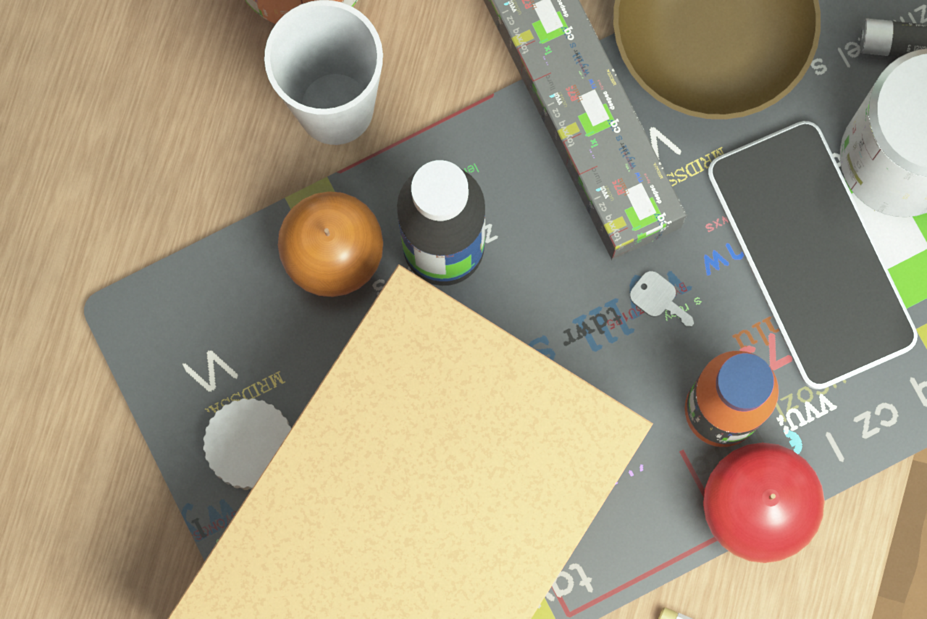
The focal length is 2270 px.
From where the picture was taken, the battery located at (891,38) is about 1.4 m away.
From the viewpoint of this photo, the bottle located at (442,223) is 1.2 m away.
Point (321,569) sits 1.2 m from the camera.
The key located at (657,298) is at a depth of 1.3 m.
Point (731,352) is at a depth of 1.3 m.
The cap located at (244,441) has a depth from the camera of 1.3 m.
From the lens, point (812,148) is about 1.4 m away.
